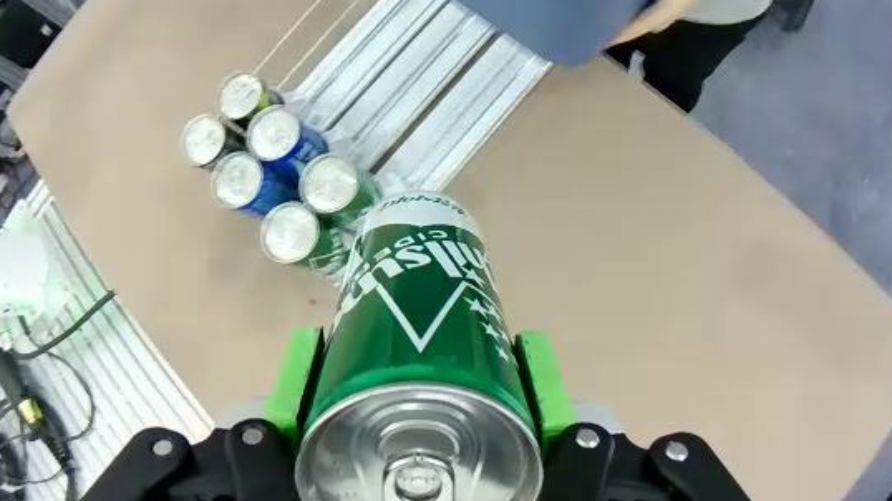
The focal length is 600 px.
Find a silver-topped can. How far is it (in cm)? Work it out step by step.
Pixel: (246, 186)
Endpoints: (235, 208), (265, 169)
Apparent span = √((265 - 235)² + (208 - 169)²) = 49 px
Physical span ≈ 4.3 cm
Depth = focal length × physical span / apparent span = 600 × 4.3 / 49 = 52.7 cm
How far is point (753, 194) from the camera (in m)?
0.542
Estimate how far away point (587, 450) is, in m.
0.099
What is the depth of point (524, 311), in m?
0.573
